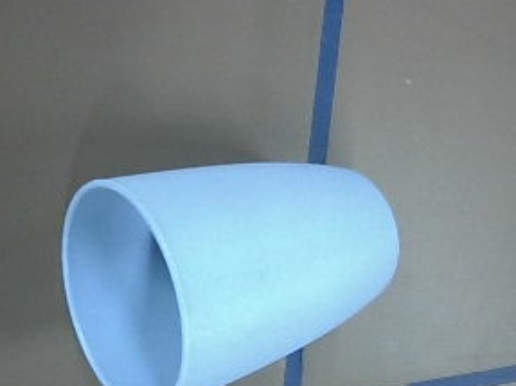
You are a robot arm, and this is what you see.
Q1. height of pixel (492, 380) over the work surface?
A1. About 0.0 cm

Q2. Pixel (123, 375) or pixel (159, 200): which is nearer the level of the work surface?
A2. Pixel (123, 375)

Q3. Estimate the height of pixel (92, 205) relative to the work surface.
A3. About 2.2 cm

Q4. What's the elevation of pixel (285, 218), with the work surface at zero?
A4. About 6.5 cm

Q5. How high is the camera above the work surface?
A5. About 27.9 cm

